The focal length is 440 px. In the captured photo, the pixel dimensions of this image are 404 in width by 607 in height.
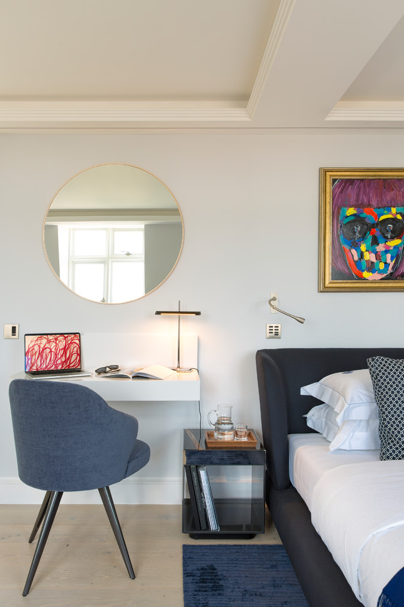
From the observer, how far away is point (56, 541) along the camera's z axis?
2.28 m

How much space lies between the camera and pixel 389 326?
9.27 feet

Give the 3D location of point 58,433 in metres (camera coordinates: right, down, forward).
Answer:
(-0.59, 0.53, 1.81)

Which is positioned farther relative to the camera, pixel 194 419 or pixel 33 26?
pixel 194 419

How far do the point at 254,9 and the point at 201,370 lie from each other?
191cm

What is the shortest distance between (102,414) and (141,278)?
112 centimetres

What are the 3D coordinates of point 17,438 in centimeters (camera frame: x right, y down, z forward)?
(-80, 58, 193)

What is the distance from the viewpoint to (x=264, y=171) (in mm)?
2821

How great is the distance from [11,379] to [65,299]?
22.9 inches

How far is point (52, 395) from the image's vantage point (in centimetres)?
179

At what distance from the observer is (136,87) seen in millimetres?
2527

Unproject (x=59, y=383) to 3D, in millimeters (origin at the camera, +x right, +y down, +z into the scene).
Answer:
(-576, 321, 1794)

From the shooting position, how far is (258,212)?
282cm

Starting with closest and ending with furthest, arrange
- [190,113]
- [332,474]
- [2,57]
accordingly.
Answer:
[332,474], [2,57], [190,113]

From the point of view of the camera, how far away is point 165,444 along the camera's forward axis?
2.80 m

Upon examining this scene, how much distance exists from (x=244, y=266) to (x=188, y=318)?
480 millimetres

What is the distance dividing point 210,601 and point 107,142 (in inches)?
99.8

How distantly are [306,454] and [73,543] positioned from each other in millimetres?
1259

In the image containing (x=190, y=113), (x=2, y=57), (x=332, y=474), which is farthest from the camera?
(x=190, y=113)

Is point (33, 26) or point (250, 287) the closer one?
point (33, 26)

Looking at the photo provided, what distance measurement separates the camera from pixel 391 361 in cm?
210

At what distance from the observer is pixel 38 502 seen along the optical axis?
2.74 m
